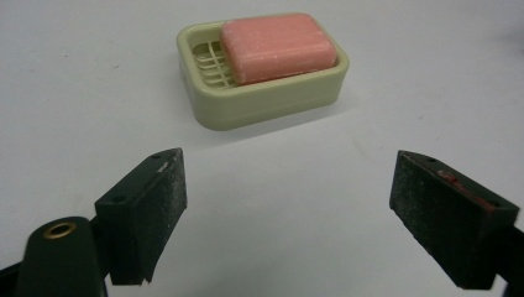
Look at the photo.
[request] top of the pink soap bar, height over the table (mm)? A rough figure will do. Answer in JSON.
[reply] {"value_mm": 46}
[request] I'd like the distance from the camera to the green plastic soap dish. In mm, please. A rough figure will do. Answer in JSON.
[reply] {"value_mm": 176}
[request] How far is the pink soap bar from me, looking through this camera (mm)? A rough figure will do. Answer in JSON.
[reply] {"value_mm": 187}
